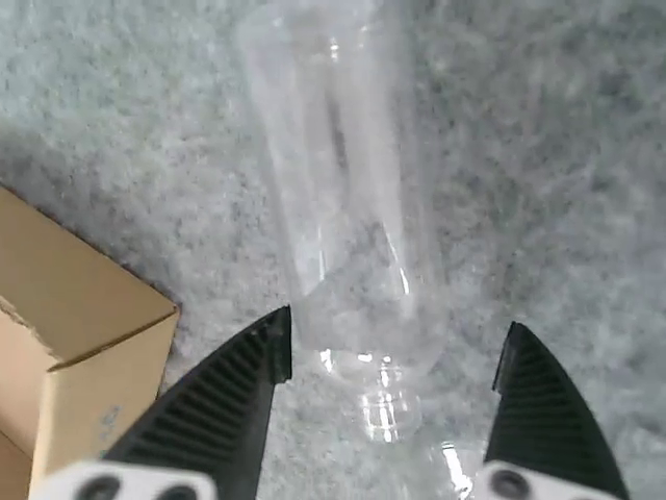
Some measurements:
Input: Out of the spot at pixel (310, 458) and the spot at pixel (520, 74), which one is the farther away?
Output: The spot at pixel (310, 458).
Input: Which is the closer of the two, the spot at pixel (628, 227) or the spot at pixel (260, 54)?
Output: The spot at pixel (628, 227).
Input: What's the camera's distance to the spot at pixel (93, 41)?
Output: About 187 millimeters.
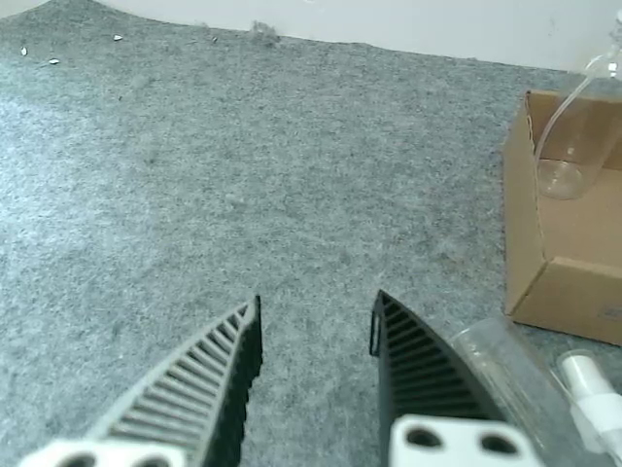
Input: Out of the spot at pixel (513, 253) and the spot at pixel (175, 414), which one is the farther away?
Output: The spot at pixel (513, 253).
Input: Which is the closer of the two, the spot at pixel (596, 94) or the spot at pixel (360, 397)?
Output: The spot at pixel (360, 397).
Input: What's the camera's distance to the spot at pixel (186, 414)?
Output: About 85 millimeters.
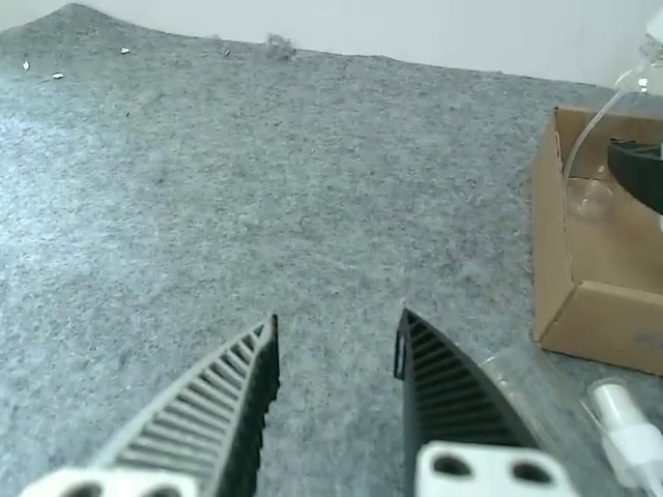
Input: Out of the spot at pixel (27, 197) and the spot at pixel (600, 94), which one is the farther away?
Output: The spot at pixel (600, 94).
Input: Which is the closer of the two, the spot at pixel (653, 465) or the spot at pixel (282, 191)?
Output: The spot at pixel (653, 465).
Input: What's the camera's distance to the spot at pixel (314, 120)?
Output: About 384 millimeters.
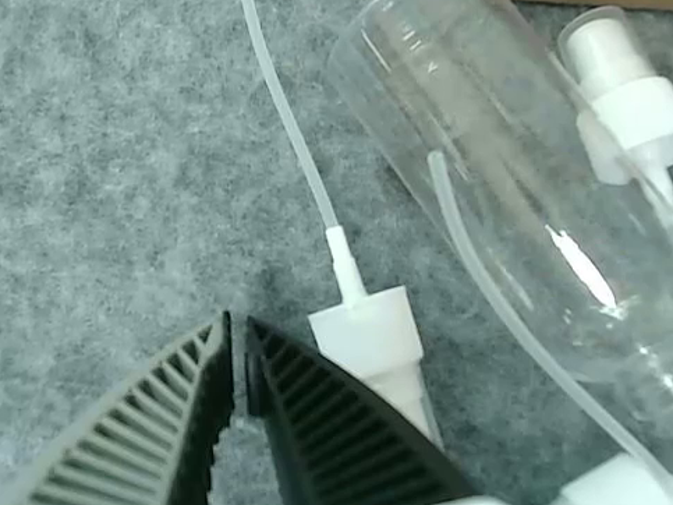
Input: What's the camera's distance to the spot at pixel (176, 200)?
Output: About 147 millimeters.
